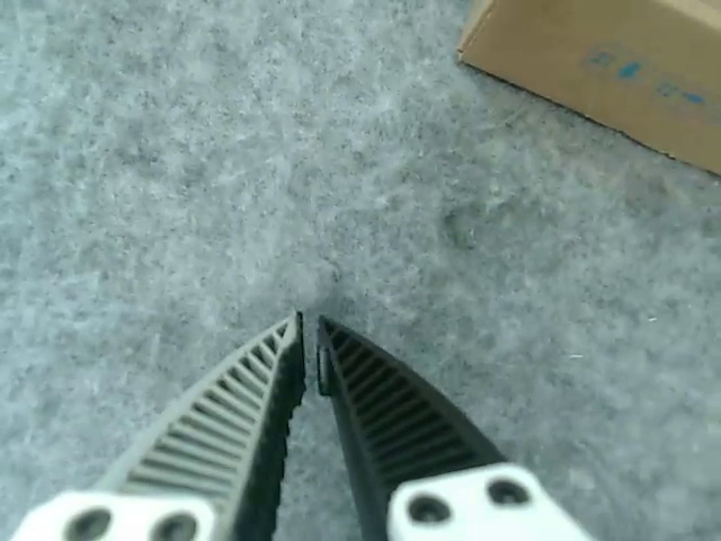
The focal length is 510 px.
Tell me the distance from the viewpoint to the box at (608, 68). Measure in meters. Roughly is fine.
About 0.18 m.
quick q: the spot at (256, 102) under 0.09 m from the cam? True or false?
False.
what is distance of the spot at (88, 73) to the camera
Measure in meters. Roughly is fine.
About 0.18 m.
